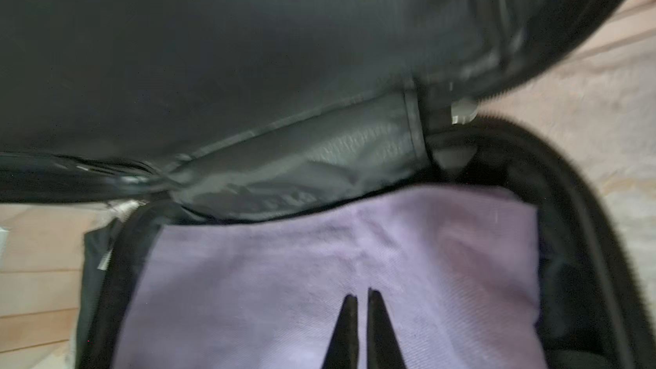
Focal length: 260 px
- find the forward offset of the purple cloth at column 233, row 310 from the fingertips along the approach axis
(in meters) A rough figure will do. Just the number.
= 0.08
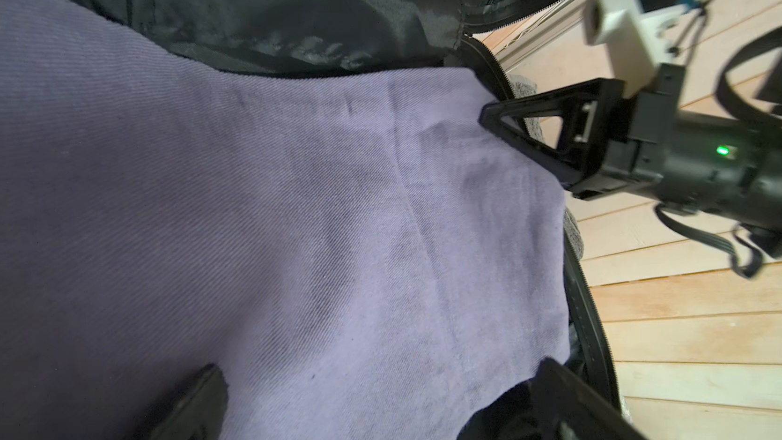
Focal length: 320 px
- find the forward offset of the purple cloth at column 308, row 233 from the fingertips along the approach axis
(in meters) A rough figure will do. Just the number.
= 0.07
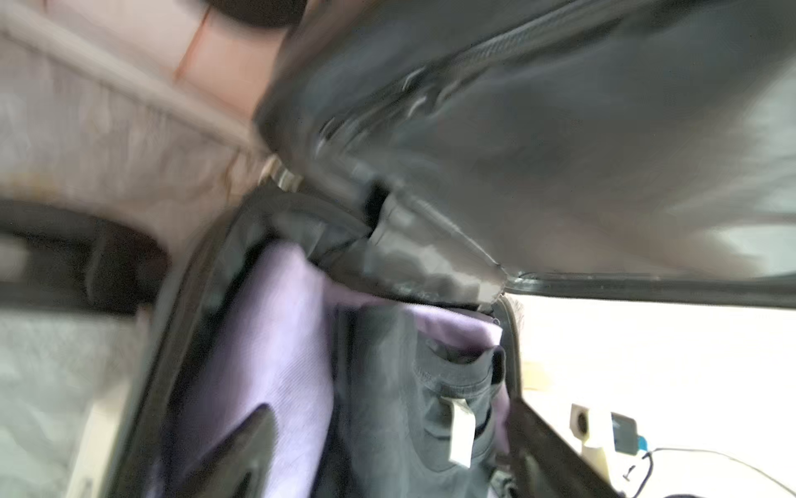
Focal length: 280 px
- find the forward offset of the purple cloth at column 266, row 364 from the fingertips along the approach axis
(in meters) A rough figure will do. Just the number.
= 0.02
